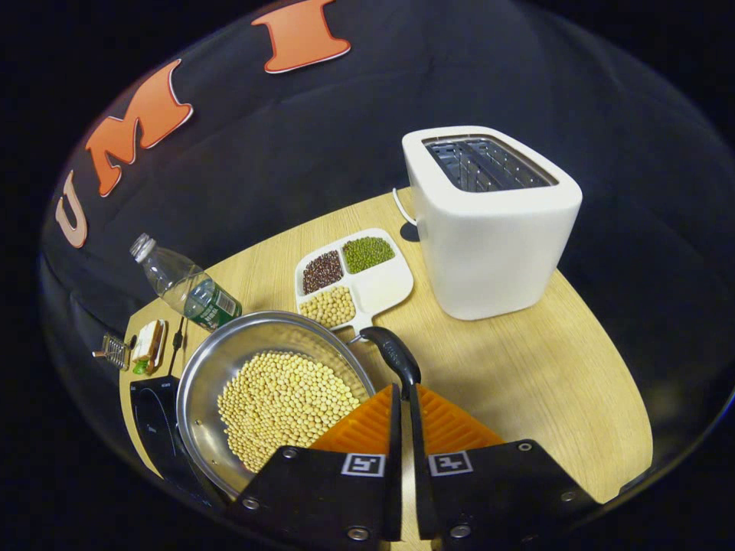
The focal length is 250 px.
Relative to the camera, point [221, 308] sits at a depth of 0.245 m.
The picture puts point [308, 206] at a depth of 0.512 m.
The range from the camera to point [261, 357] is 0.264 m.
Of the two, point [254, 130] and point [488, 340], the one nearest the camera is point [488, 340].
